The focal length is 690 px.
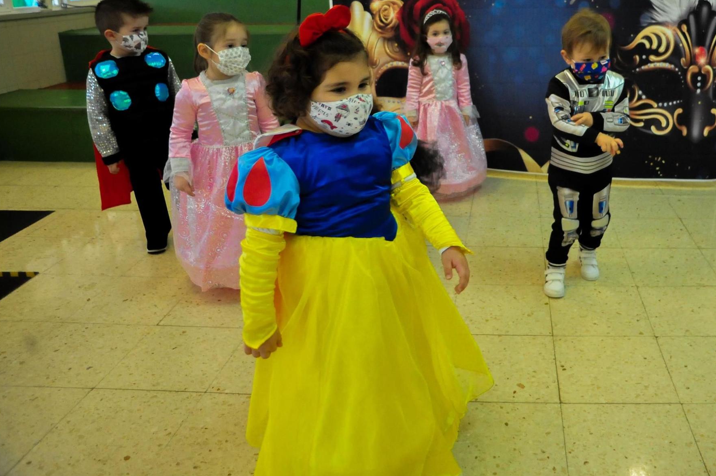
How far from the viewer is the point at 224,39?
98.4 inches

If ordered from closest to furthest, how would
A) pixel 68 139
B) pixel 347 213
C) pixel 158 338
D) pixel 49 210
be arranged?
pixel 347 213, pixel 158 338, pixel 49 210, pixel 68 139

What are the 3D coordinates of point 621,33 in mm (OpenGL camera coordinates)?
(1390, 1079, -3667)

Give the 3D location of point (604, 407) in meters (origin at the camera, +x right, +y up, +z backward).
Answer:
(0.68, -0.47, -1.93)

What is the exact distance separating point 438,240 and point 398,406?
1.21 feet

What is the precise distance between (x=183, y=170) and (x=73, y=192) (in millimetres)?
1906

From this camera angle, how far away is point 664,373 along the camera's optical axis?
2.09 m

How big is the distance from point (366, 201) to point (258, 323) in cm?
34

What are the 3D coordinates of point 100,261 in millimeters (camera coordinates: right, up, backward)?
(-1185, -106, -3164)

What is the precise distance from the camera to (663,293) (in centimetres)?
261

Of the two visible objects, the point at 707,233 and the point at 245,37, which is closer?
the point at 245,37

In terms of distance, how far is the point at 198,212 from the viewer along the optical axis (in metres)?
2.74

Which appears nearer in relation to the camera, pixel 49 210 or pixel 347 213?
pixel 347 213

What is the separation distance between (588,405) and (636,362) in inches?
12.4

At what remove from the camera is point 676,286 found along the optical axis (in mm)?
2655

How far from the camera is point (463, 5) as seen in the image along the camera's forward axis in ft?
12.8

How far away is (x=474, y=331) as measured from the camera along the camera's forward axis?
2381 mm

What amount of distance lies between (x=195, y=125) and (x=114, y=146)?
367 mm

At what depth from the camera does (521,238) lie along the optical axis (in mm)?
3229

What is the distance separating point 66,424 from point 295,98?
4.02 feet

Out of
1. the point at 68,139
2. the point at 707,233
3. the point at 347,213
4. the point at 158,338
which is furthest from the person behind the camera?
the point at 68,139

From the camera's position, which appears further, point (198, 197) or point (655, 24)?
point (655, 24)

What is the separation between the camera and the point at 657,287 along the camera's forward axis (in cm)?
266
